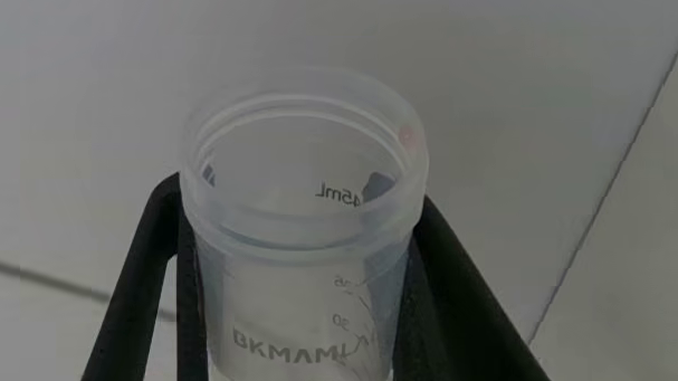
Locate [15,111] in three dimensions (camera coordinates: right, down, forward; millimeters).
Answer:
(-127, -32, 269)

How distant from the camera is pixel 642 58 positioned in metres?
0.426

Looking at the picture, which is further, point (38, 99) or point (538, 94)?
point (538, 94)

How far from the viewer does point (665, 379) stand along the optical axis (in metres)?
0.385

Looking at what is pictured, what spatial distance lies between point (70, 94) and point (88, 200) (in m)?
0.046

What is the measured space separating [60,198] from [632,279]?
0.998 feet

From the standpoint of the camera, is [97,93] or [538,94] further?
[538,94]

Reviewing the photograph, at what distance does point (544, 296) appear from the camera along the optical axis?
0.436 m

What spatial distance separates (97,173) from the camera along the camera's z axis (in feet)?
0.975

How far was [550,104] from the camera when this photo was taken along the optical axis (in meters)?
0.395

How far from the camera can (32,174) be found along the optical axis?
11.06 inches

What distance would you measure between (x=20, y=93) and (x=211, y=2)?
0.281 ft

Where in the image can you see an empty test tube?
(303, 246)

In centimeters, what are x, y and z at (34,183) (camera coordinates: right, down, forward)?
(-12.5, -0.3, 28.2)

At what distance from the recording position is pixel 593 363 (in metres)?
0.411

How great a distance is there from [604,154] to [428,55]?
143 mm

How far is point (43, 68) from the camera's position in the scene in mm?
273
